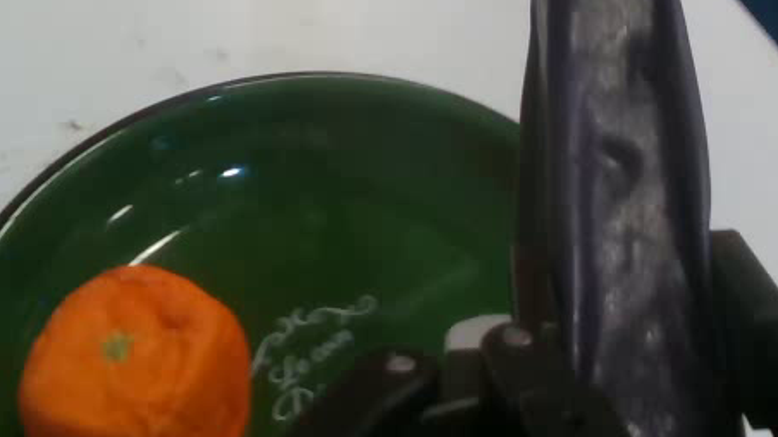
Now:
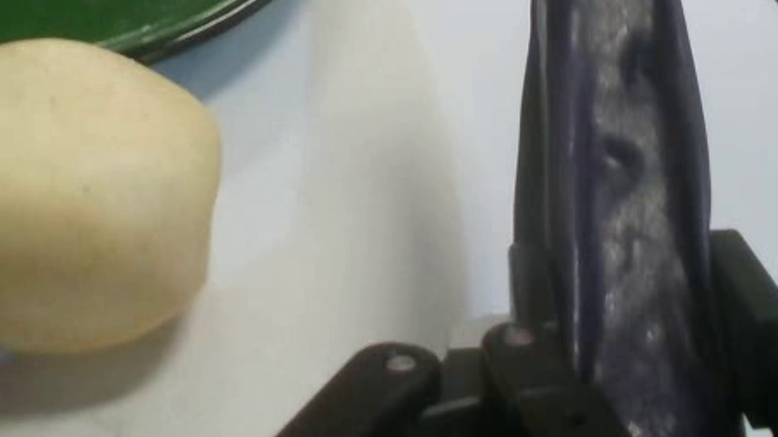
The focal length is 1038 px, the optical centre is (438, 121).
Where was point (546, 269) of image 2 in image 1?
moved
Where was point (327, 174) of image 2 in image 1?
out of view
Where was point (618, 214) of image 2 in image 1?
moved
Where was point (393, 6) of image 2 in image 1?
out of view
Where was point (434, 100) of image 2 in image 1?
out of view
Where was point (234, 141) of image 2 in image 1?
out of view
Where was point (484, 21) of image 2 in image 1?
out of view
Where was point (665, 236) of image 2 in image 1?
moved
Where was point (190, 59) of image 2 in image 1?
out of view
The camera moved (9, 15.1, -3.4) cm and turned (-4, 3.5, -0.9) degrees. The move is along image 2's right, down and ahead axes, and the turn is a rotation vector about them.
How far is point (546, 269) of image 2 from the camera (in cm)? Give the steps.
In image 1: it moved, so can't triangulate
Estimated depth ≈ 16.8 cm
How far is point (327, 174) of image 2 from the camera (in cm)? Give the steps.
In image 1: out of view, so can't triangulate
Estimated depth ≈ 32.2 cm
